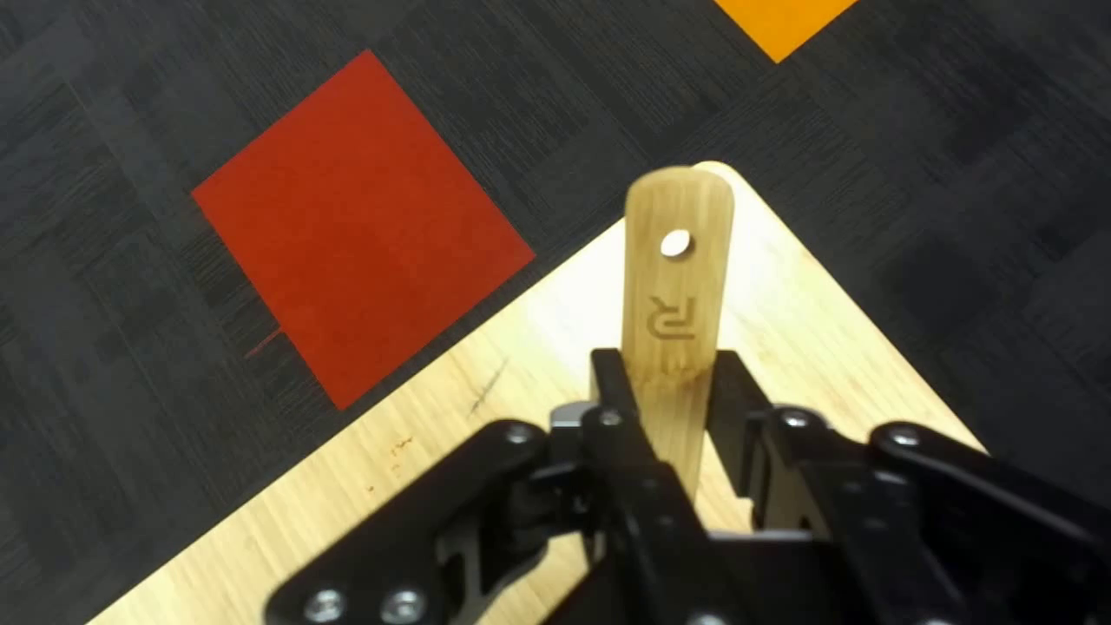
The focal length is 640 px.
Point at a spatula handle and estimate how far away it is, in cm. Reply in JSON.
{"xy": [674, 282], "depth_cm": 15.5}
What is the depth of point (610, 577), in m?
0.088
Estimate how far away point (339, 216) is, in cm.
136.9
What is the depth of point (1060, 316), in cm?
113.5
